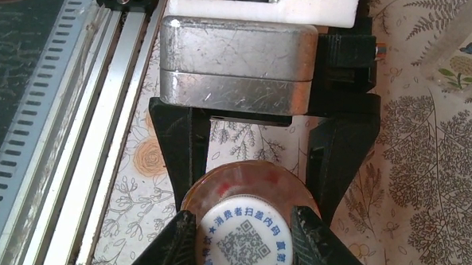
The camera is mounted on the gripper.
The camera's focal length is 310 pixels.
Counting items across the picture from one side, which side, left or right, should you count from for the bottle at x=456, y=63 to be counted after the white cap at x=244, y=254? left
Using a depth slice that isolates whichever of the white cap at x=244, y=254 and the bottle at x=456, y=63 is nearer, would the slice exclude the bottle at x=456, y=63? yes
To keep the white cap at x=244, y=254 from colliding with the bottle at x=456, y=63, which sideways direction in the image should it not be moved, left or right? right
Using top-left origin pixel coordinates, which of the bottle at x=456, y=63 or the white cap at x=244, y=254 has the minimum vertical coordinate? the bottle
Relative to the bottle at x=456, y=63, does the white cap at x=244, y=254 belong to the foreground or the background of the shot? the foreground
